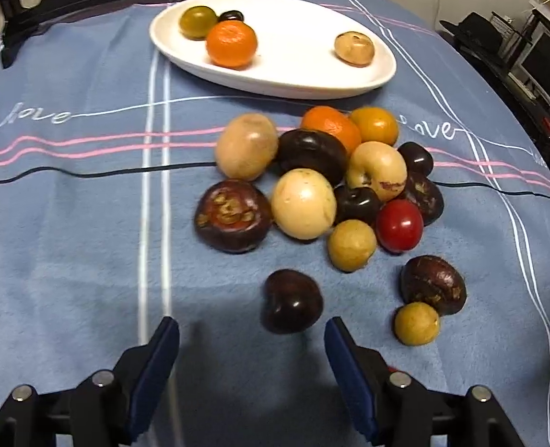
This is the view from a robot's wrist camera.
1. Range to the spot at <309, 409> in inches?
approximately 4.8 inches
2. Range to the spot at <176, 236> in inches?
approximately 6.4 inches
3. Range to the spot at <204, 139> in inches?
approximately 7.9 inches
